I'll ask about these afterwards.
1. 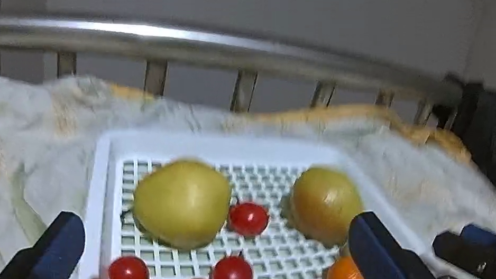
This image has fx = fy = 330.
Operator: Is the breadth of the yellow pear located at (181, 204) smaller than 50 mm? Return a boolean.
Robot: false
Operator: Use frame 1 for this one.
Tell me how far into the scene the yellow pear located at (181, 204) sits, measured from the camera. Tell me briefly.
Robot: 232 mm from the camera.
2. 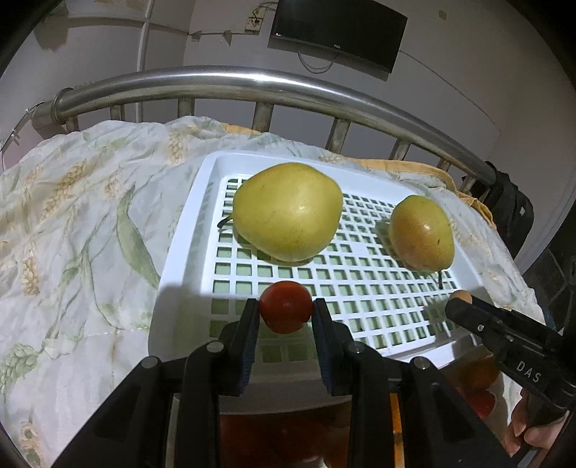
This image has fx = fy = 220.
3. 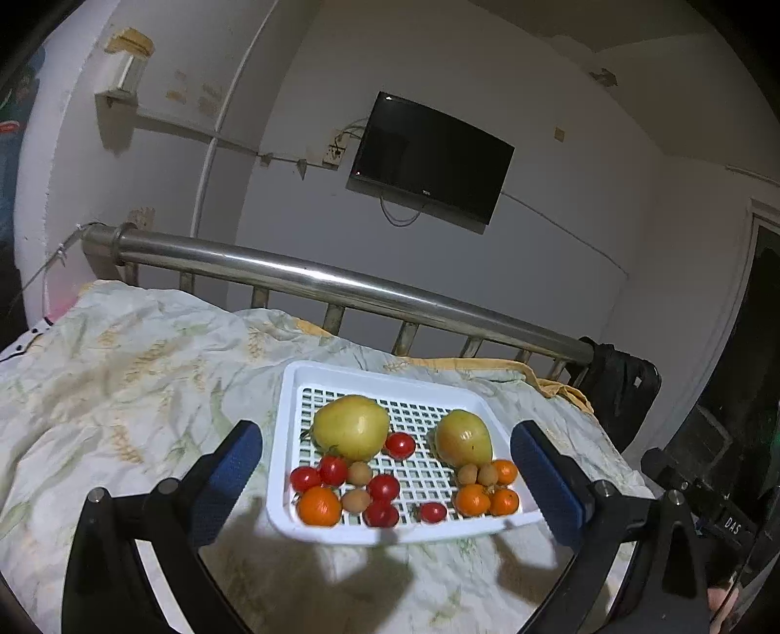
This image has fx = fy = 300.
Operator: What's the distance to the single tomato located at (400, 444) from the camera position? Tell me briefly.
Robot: 325 mm from the camera.
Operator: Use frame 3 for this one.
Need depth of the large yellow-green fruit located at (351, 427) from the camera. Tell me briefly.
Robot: 278 mm, roughly.
